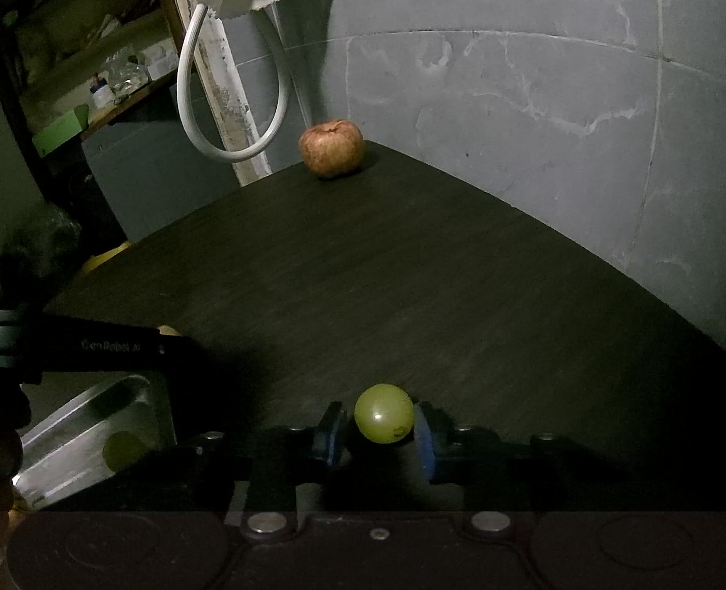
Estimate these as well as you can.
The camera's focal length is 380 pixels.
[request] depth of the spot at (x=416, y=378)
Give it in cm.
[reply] 19.0 centimetres
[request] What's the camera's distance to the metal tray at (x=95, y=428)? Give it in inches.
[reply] 8.0 inches
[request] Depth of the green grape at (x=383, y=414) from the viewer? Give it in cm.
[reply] 15.2 centimetres
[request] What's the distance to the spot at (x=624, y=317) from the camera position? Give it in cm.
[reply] 18.5 centimetres
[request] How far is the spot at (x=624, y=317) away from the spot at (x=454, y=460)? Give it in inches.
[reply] 6.4 inches
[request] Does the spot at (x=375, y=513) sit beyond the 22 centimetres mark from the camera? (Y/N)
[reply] N
